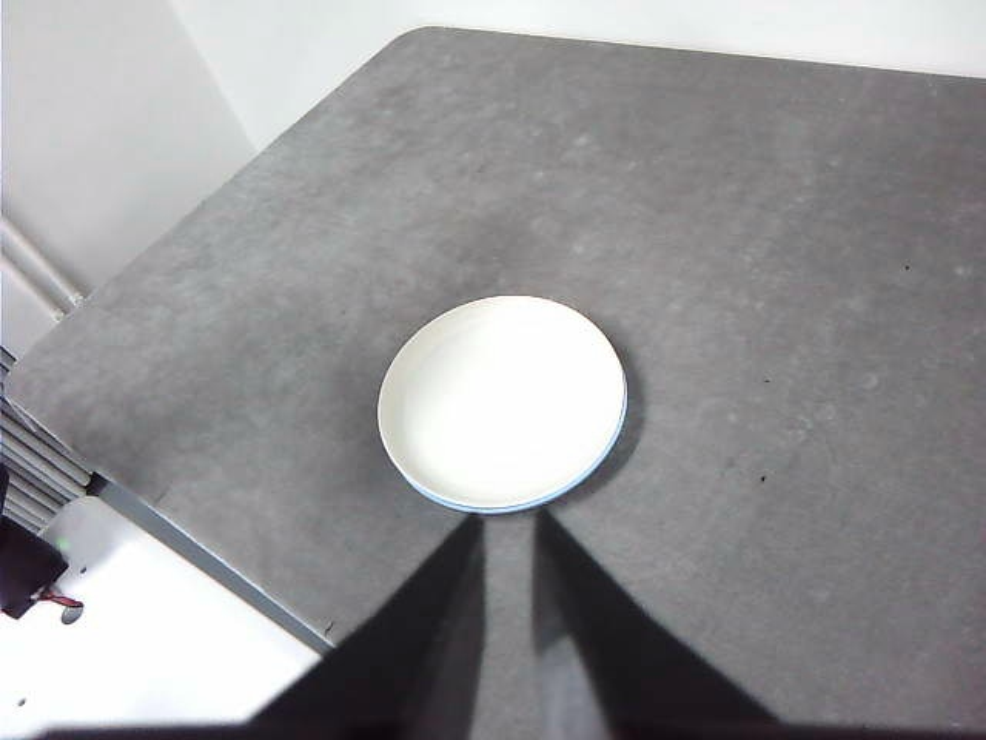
Prompt: How broad is the white plate at pixel (x=501, y=407)? Roughly is fine.
Response: 20 cm

Prompt: I'd like the distance from the camera to the white plate at pixel (x=501, y=407). Roughly is fine.
Response: 58 cm

